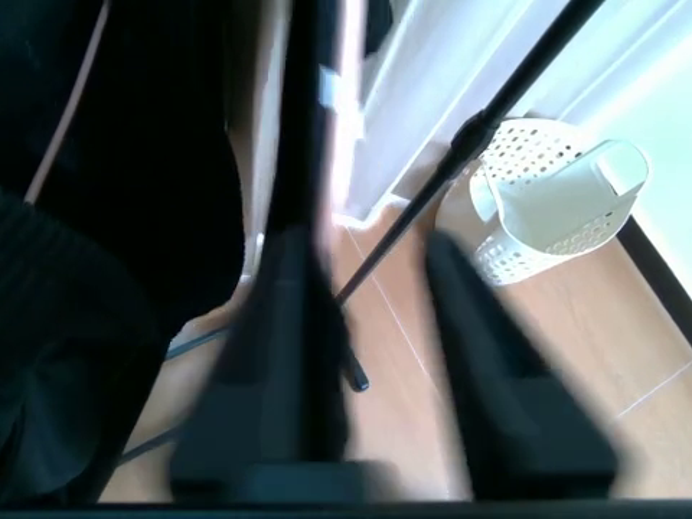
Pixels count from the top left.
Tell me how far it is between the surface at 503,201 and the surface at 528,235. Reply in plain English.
The estimated distance from the surface at 528,235 to the surface at 503,201 is 15 centimetres.
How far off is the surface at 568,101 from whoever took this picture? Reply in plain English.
From where the picture was taken, the surface at 568,101 is about 125 centimetres away.
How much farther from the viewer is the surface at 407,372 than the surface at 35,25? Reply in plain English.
Along the depth axis, the surface at 407,372 lies beyond the surface at 35,25 by 101 centimetres.
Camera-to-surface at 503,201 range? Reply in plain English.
The camera sees the surface at 503,201 at a depth of 143 centimetres.
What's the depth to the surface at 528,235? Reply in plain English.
Measured from the camera, the surface at 528,235 is 133 centimetres away.
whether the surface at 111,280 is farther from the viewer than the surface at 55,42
no
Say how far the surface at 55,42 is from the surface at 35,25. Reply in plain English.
The direct distance between the surface at 55,42 and the surface at 35,25 works out to 1 centimetre.
